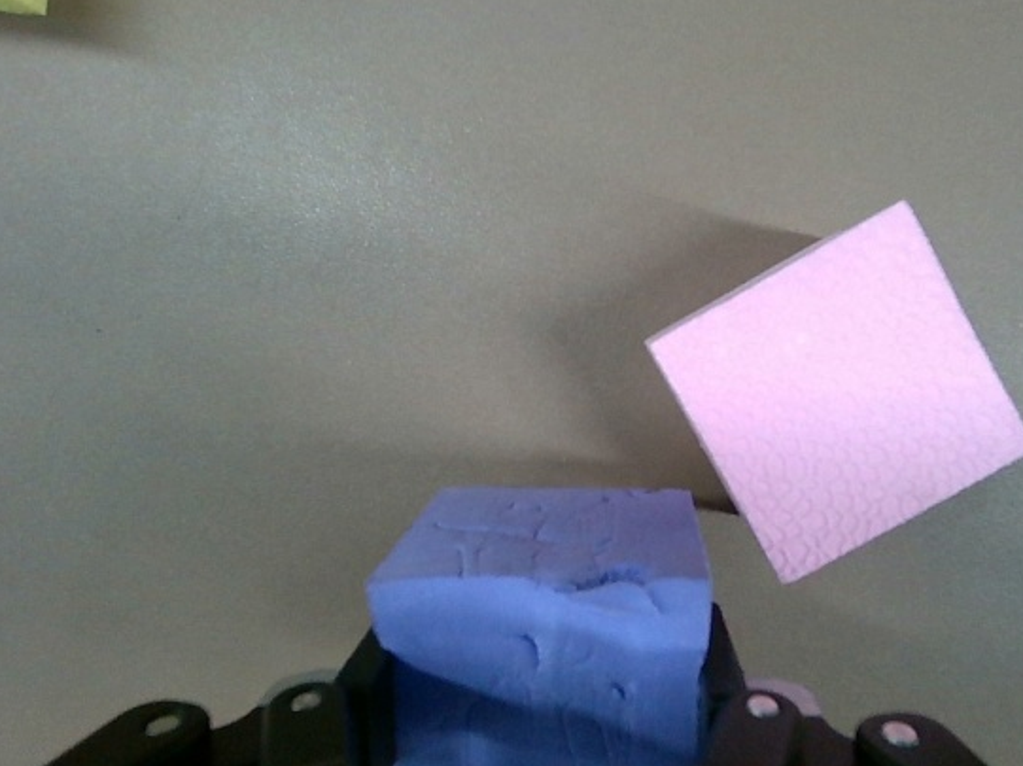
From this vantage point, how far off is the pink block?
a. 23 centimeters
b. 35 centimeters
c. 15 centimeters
c.
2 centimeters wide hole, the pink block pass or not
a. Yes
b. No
b.
